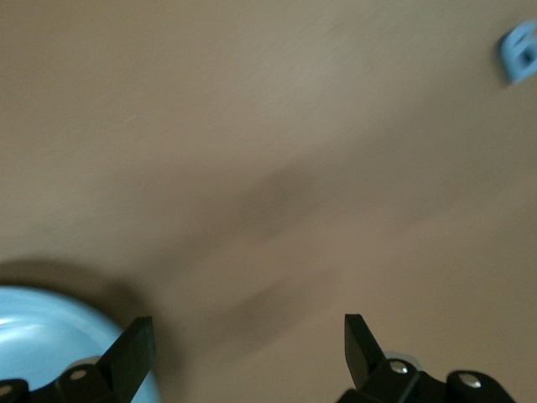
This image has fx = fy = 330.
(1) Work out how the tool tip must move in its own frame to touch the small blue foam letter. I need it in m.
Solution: right 0.179 m / up 0.160 m / forward 0.071 m
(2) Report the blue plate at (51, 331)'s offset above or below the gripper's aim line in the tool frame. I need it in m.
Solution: down 0.039 m
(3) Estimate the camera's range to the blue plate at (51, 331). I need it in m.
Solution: 0.228 m
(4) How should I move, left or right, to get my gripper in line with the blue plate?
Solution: left
